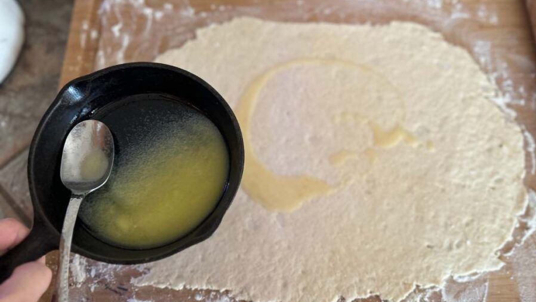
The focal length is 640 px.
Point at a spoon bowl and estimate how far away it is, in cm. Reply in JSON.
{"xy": [86, 157], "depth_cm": 52.8}
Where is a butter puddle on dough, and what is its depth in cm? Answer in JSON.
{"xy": [300, 185], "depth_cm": 59.4}
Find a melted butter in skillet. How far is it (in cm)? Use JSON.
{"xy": [157, 174], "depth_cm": 53.6}
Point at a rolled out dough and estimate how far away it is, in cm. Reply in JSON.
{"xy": [362, 156], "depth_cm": 60.7}
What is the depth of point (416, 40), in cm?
66.0
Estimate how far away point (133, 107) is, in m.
0.56
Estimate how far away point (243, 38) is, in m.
0.66
